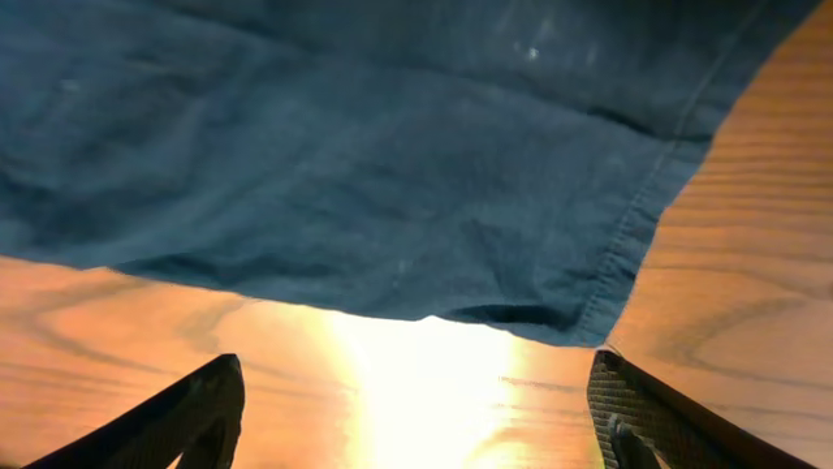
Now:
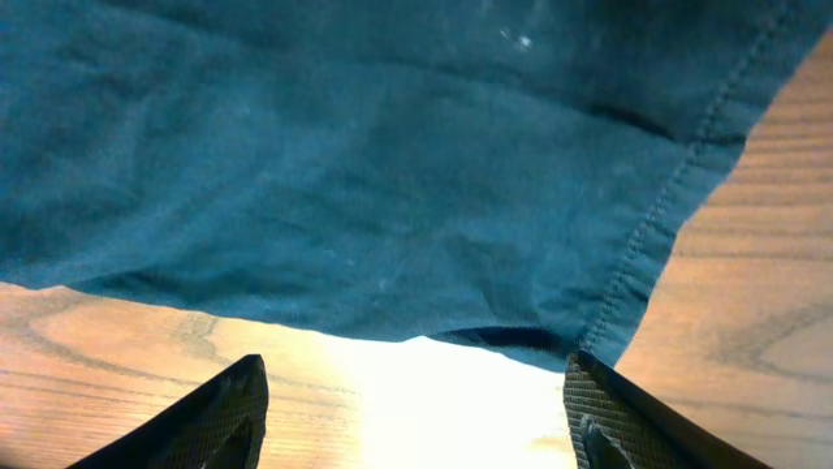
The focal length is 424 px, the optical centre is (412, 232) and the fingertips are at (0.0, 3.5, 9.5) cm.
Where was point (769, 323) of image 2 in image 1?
[699, 326]
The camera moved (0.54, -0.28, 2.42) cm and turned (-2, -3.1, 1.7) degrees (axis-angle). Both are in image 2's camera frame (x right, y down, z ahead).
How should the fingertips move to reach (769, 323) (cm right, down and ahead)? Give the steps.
In image 1: (699, 326)
Lens distortion: small
Corrected for the turn = (699, 326) rotated by (2, 3.1, -1.7) degrees = (734, 305)
Shift in x = 734 - 769 = -35 px
Pixels from centre = 734 - 412 = 322 px
Depth = (focal length * move right - pixels from centre * move ahead) / shift = (424 * 0.54 - 322 * 2.42) / (-35) = (228.96 - 779.24) / (-35) = -550.28 / (-35) = 15.7 cm
Right of the camera ≈ 13.4 cm
Down from the camera ≈ 3.4 cm
Offset = (right, down, depth) - fingertips = (13.4, 3.4, 15.7) - (0.0, 3.5, 9.5) = (13.4, -0.1, 6.2) cm
Between the fingers? no
